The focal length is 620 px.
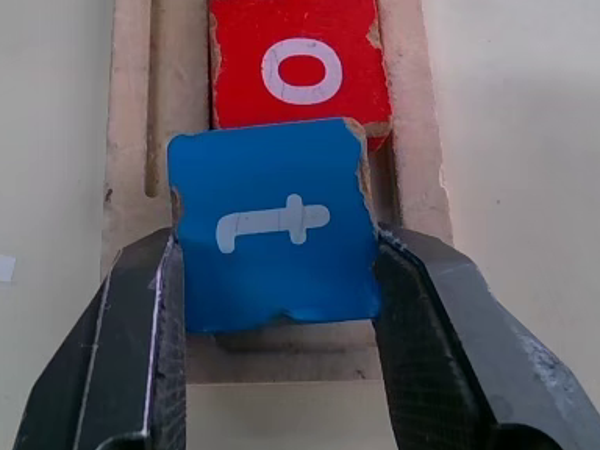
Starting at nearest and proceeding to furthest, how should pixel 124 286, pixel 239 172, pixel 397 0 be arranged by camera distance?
pixel 124 286
pixel 239 172
pixel 397 0

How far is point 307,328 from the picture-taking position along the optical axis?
0.338ft

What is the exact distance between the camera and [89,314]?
6.9 cm

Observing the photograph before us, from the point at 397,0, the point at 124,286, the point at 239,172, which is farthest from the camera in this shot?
the point at 397,0

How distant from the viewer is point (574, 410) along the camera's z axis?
0.204 ft

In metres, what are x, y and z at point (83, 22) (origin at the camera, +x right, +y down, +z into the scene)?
(-0.044, -0.041, 0.120)

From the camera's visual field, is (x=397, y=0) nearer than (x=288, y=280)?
No

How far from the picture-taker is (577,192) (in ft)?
0.39

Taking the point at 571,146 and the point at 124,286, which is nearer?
the point at 124,286

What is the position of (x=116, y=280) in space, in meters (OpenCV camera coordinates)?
(-0.023, 0.007, 0.076)

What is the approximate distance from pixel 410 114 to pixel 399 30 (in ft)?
0.06

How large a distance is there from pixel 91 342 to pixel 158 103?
5.8 cm

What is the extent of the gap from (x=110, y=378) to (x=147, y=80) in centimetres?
6.6

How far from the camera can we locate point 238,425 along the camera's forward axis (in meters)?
0.10

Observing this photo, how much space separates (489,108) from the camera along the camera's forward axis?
124 mm

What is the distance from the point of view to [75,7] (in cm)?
12.1

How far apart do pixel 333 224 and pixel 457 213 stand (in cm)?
3.3

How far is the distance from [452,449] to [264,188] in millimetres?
45

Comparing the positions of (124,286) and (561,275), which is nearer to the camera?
(124,286)

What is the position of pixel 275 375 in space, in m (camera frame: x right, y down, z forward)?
(-0.004, 0.024, 0.100)

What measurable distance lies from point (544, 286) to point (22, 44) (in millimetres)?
109

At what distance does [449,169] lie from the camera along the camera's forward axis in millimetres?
119

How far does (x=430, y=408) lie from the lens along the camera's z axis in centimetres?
7.2
